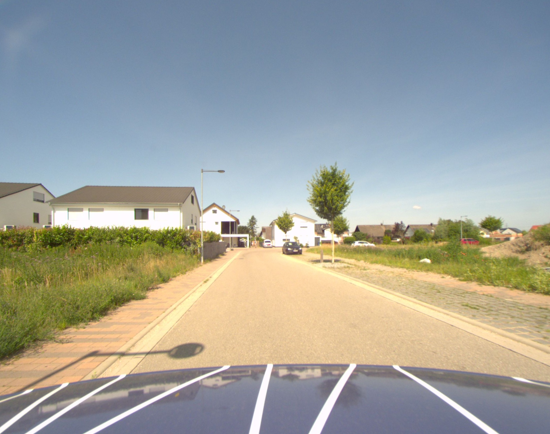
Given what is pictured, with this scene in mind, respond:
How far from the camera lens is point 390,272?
36.4ft

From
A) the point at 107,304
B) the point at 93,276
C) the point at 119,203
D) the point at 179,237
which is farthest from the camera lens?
the point at 119,203

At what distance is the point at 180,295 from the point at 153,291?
3.66 feet

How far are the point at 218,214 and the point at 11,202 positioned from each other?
31155 millimetres

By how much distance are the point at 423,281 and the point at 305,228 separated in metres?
46.1

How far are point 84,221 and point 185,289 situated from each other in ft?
85.6

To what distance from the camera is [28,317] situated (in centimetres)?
417

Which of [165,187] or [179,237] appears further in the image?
[165,187]

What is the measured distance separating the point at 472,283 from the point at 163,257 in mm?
13698

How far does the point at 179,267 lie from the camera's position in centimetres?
1230

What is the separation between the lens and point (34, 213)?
31.3 meters

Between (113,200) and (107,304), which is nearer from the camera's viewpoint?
(107,304)

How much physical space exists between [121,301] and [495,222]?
195 feet

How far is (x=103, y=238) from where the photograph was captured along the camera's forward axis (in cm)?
1547

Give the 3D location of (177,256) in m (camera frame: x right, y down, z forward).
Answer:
(-5.67, 2.31, 13.84)

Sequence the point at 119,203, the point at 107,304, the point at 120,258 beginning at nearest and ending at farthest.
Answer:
the point at 107,304 < the point at 120,258 < the point at 119,203

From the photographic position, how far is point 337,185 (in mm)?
13845

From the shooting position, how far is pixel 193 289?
8199mm

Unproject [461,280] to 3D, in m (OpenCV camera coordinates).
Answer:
(6.22, 2.15, 8.13)

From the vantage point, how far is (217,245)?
2436cm

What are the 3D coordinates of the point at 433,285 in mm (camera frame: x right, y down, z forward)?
(5116, 2231, 7865)

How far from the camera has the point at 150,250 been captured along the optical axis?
42.6ft

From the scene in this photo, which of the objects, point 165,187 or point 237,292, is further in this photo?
point 165,187
